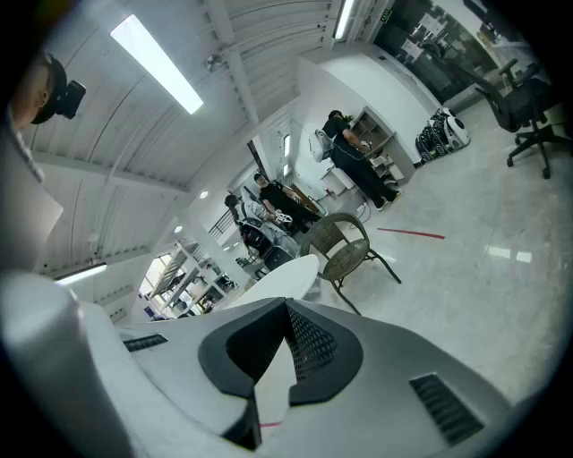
How far away does the spot at (204, 248) sit from the point where this was shot?
A. 0.65 m B. 1.20 m C. 0.35 m D. 2.23 m
D.
Between the spot at (348, 111) and the spot at (260, 126), how much farther out is the latter?
A. 0.17 m B. 0.10 m C. 0.48 m D. 0.29 m
C.
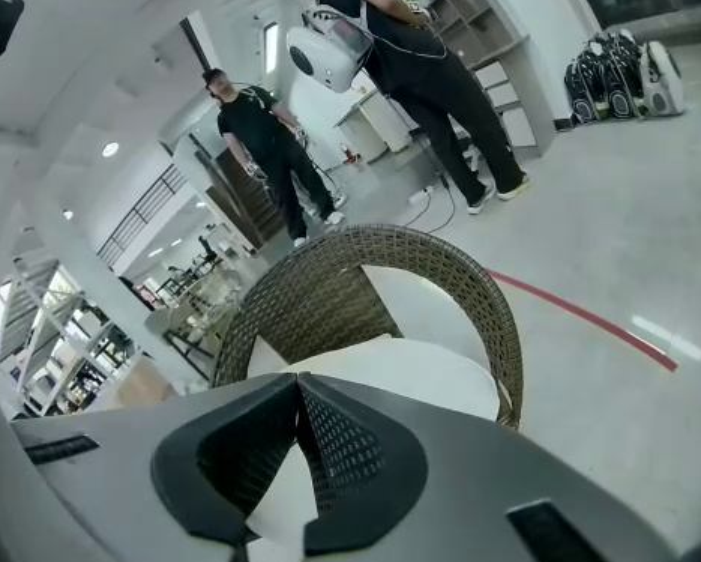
How far away does the spot at (119, 80) sit from the point where this was shot?
A. 0.78 m B. 1.34 m C. 2.30 m D. 3.95 m
C.
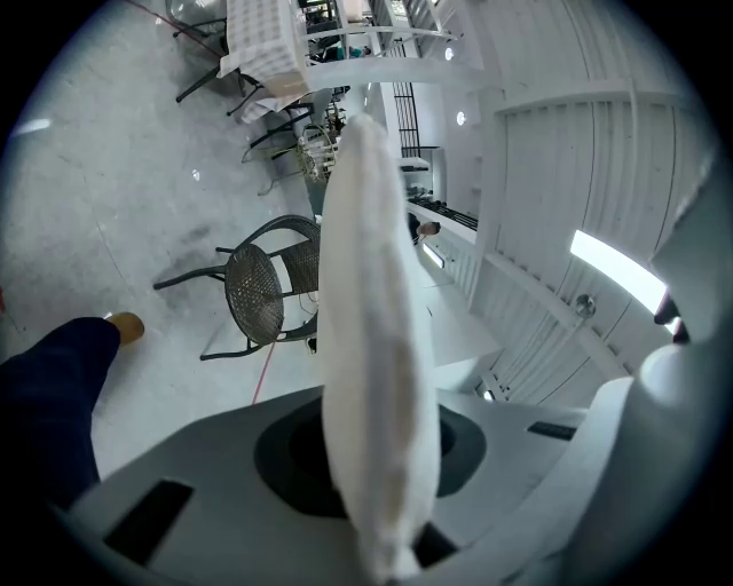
How far away does the spot at (487, 387) sit from the point where this was shot?
A. 3.23 m B. 2.29 m C. 4.55 m
B.
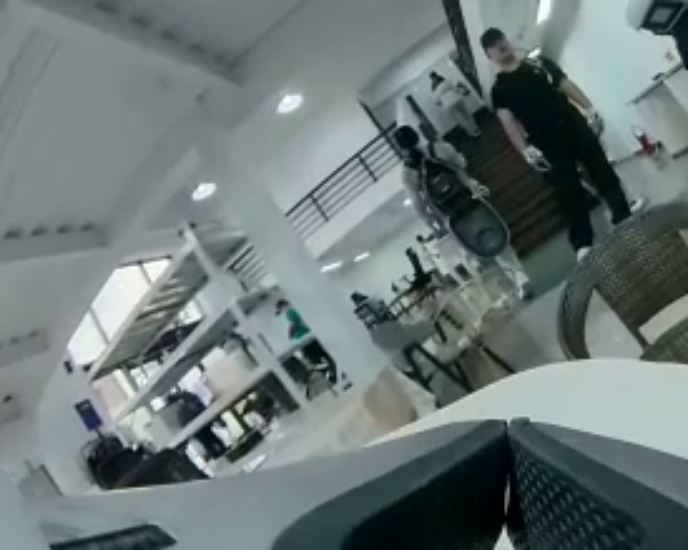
How far away does the spot at (365, 71) sit from the point where this was shot?
A. 19.17 m B. 6.63 m C. 32.60 m D. 11.27 m
B.
